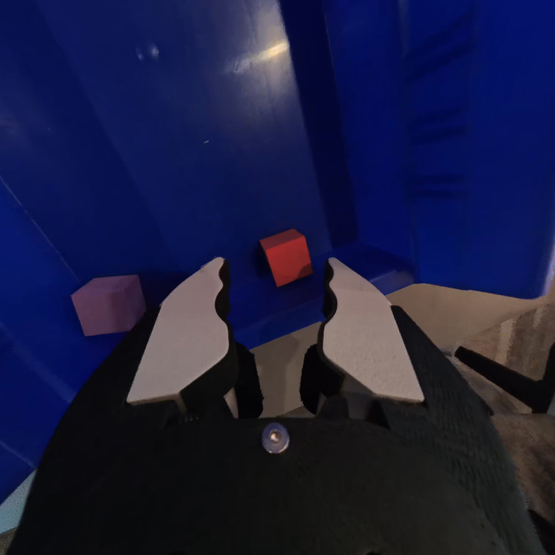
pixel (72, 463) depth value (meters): 0.049
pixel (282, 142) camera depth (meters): 0.139
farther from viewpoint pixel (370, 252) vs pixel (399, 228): pixel (370, 252)
